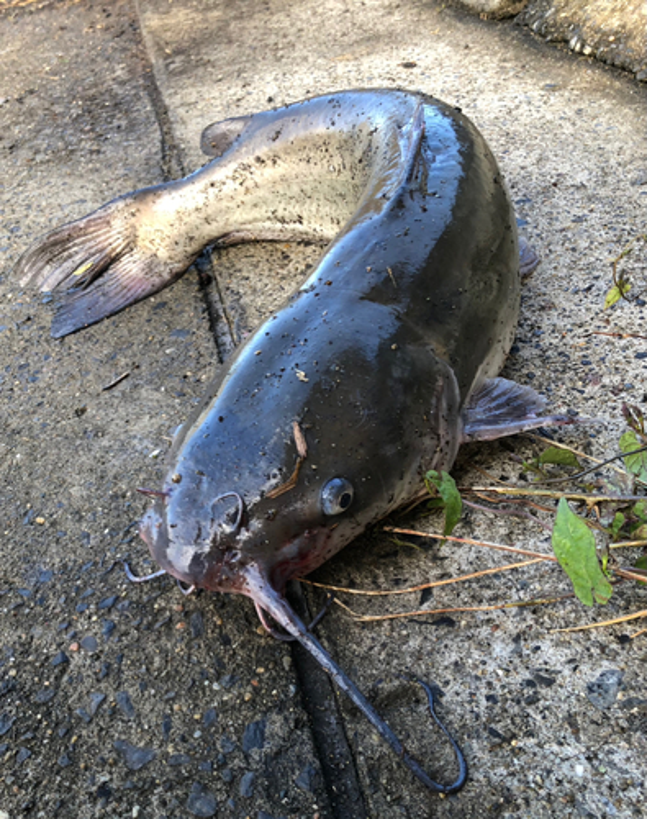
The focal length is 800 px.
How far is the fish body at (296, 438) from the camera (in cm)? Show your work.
Edge pixels: (423, 93), (428, 787)
Actual span: about 33.8 cm
Span in the image = sqrt((428 - 423)^2 + (787 - 93)^2) = 694 px
Depth = focal length * actual span / span in the image = 800 * 33.8 / 694 = 39.0 cm
